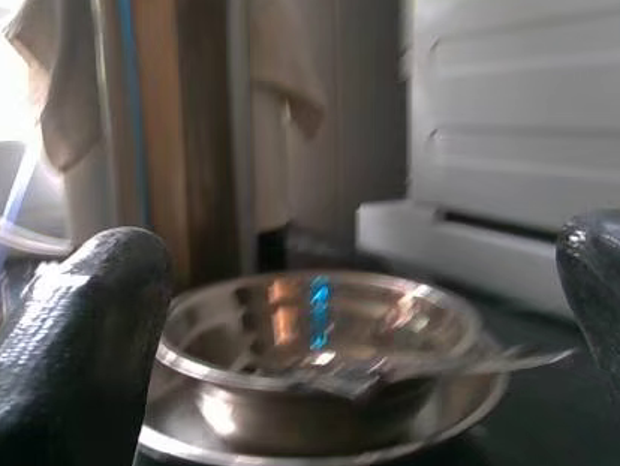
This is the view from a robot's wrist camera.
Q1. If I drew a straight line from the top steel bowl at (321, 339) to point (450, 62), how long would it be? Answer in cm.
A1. 34.3 cm

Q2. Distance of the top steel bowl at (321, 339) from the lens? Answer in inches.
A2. 12.0 in

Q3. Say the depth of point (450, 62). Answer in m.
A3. 0.545 m

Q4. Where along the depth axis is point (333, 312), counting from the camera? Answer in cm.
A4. 30.8 cm

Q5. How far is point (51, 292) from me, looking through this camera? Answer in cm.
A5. 7.0 cm

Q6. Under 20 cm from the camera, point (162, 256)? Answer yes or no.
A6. yes

